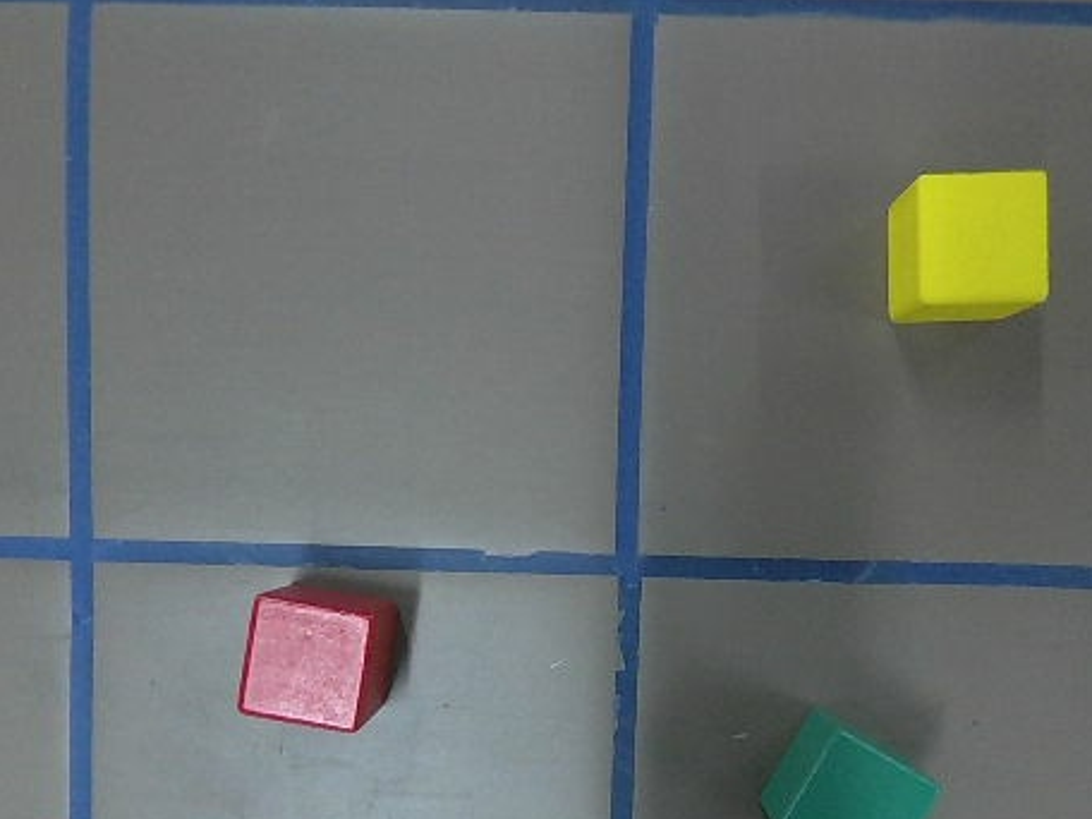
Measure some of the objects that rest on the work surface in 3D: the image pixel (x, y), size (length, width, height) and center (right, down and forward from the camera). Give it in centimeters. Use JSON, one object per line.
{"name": "yellow cube", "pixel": [961, 245], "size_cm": [5.4, 5.3, 4.8], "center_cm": [16.6, -6.1, 45.7]}
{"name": "red cube", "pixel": [314, 657], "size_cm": [5.4, 5.2, 5.1], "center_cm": [-9.0, 10.0, 46.3]}

